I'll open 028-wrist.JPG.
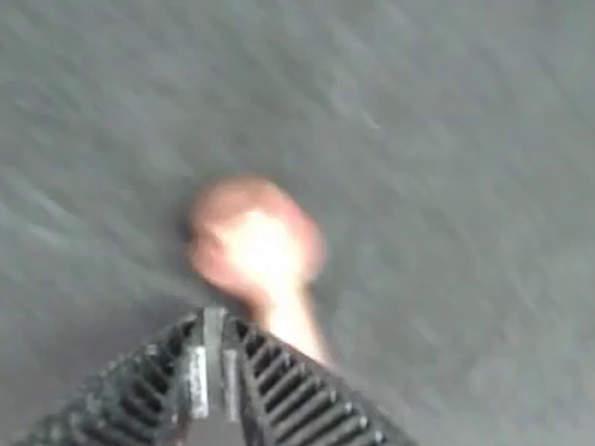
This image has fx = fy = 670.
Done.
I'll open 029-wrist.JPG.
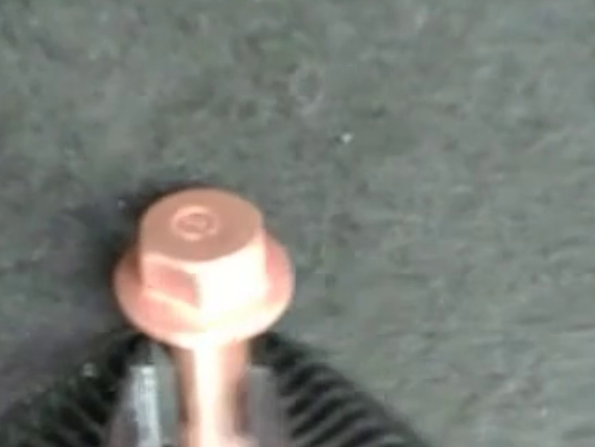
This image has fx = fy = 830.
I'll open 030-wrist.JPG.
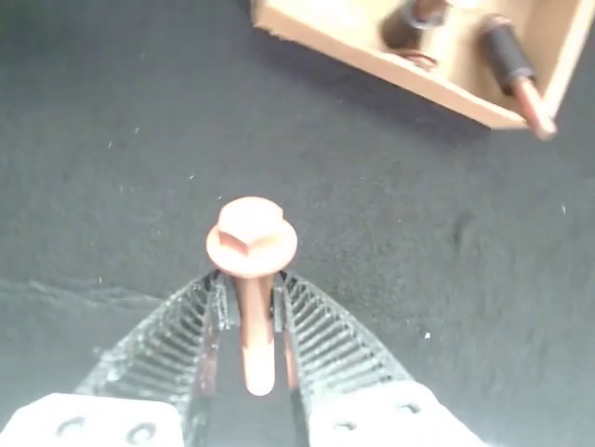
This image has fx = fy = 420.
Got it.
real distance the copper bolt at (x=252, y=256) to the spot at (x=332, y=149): 6 in.
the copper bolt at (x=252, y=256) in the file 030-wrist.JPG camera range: 4 in.
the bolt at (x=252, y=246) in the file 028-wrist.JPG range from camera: 5 in.
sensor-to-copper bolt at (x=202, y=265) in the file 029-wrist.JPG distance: 4 in.
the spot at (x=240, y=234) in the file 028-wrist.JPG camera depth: 5 in.
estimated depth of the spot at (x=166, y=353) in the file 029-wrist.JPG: 4 in.
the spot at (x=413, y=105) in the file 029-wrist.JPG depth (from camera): 4 in.
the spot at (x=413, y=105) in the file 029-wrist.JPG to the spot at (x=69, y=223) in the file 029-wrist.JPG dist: 2 in.
